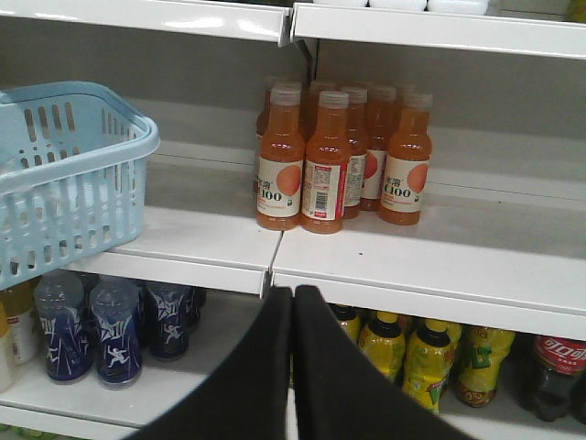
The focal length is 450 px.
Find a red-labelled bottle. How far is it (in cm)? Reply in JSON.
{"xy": [328, 147], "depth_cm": 61.2}
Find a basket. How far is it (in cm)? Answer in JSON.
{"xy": [76, 144], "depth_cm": 68.0}
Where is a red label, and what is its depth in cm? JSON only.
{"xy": [562, 353], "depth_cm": 69.1}
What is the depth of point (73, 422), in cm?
69.5
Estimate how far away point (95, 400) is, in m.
0.72
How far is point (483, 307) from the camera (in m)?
0.53
